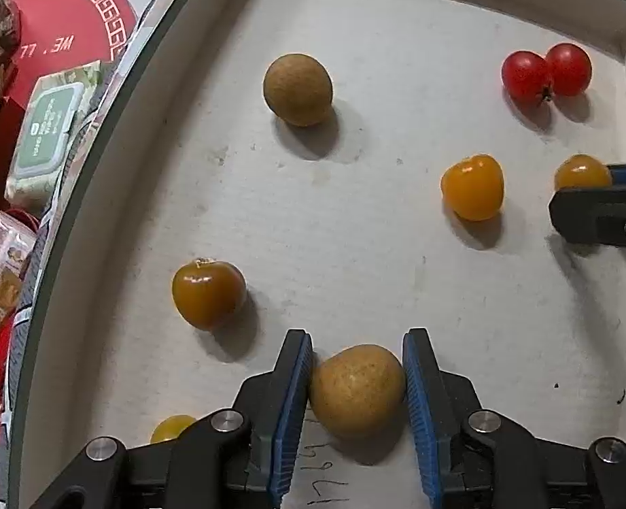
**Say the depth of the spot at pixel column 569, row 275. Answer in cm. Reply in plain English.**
13.1 centimetres, roughly.

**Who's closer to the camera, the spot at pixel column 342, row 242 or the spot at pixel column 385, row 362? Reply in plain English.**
The spot at pixel column 385, row 362, it seems.

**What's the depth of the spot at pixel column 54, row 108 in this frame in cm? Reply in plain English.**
32.9 centimetres.

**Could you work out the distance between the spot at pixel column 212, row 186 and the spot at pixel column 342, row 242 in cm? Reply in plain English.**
Roughly 5.1 centimetres.

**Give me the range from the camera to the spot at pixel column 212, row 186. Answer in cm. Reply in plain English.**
Somewhere near 14.8 centimetres.

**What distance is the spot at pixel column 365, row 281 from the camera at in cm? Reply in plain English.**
13.5 centimetres or so.

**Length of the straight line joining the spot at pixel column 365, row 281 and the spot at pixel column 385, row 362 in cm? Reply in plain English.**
It's about 3.4 centimetres.

